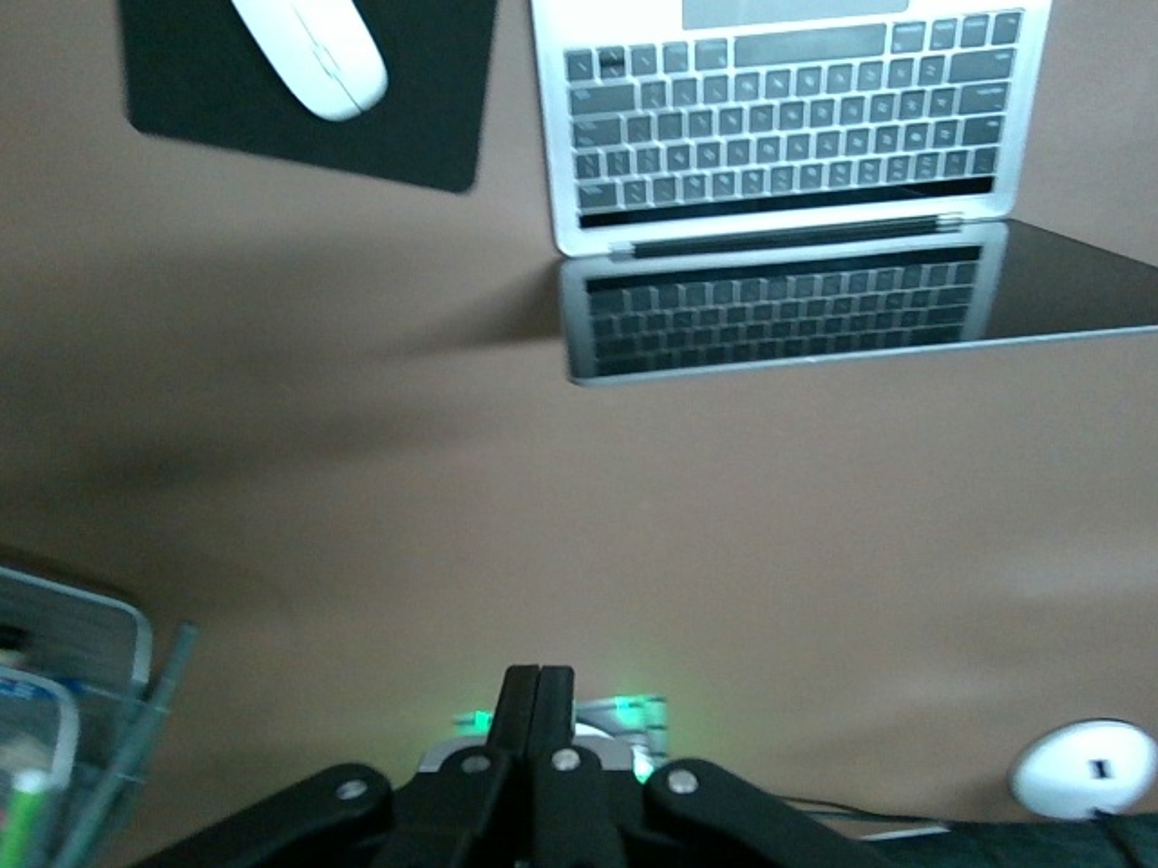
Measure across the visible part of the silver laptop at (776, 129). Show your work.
True size ≈ 30.2 cm
Edges: (545, 129), (1026, 129)
Size in pixels = 1026 − 545 = 481 px
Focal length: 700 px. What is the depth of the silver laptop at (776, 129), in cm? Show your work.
Distance from the camera = focal length × true size ÷ size in pixels = 700 × 30.2 ÷ 481 = 44.0 cm
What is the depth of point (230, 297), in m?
0.46
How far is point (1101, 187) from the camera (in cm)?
46.1
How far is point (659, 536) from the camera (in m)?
0.56
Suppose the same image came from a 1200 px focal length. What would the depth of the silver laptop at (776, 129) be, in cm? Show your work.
Distance from the camera = focal length × true size ÷ size in pixels = 1200 × 30.2 ÷ 481 = 75.3 cm
